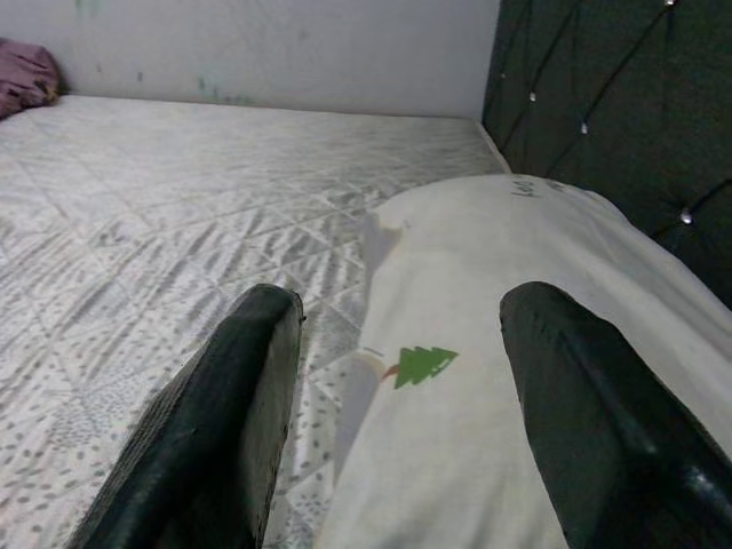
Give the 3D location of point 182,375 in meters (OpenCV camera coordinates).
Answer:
(-0.027, 0.015, 0.068)

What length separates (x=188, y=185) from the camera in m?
0.883

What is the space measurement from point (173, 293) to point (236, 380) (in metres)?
0.585

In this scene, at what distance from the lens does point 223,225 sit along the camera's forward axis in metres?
0.762

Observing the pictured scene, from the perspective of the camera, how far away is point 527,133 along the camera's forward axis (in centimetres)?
92.2

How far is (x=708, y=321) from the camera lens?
0.331 m

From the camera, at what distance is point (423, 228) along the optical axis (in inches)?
18.94

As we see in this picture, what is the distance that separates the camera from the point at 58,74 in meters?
1.373

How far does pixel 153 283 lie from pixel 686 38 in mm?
678

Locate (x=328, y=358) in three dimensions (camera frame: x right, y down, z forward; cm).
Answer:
(-4.0, 9.9, 52.1)

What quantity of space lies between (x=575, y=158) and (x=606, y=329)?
718mm

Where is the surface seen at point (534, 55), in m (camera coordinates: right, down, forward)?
(0.333, -0.421, 0.911)

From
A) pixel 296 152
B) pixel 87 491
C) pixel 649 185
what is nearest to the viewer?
pixel 87 491

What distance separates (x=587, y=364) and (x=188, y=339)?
52.2cm

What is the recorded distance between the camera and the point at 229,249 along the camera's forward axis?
2.304ft

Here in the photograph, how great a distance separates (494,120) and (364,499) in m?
1.101

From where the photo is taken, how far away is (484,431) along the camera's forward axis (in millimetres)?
269

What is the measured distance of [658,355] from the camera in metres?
0.298

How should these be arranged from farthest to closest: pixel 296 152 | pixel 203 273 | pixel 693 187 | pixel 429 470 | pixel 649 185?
1. pixel 296 152
2. pixel 203 273
3. pixel 649 185
4. pixel 693 187
5. pixel 429 470

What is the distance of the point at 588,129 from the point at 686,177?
23.8 cm

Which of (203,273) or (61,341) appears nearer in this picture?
(61,341)

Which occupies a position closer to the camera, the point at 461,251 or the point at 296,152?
the point at 461,251
